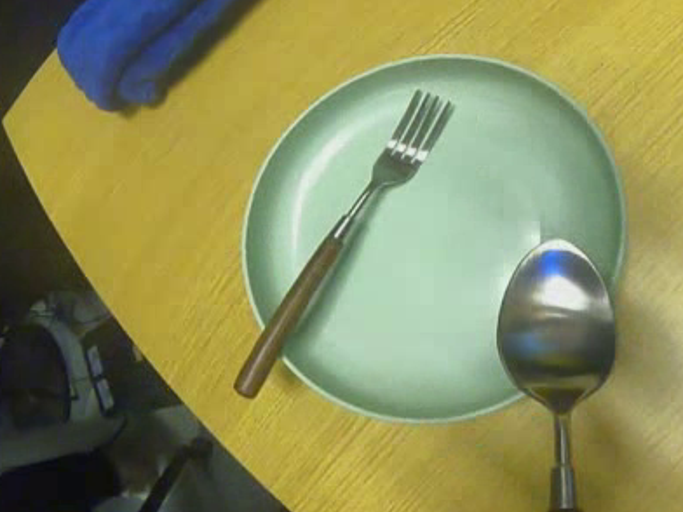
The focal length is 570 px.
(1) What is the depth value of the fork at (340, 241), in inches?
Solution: 11.9
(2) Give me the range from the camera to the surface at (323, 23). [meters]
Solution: 0.389
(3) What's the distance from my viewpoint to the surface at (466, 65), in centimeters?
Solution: 29.4
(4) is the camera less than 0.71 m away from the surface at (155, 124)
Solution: Yes.
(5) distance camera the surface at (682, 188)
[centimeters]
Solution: 26.0
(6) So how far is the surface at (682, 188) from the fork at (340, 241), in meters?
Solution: 0.182
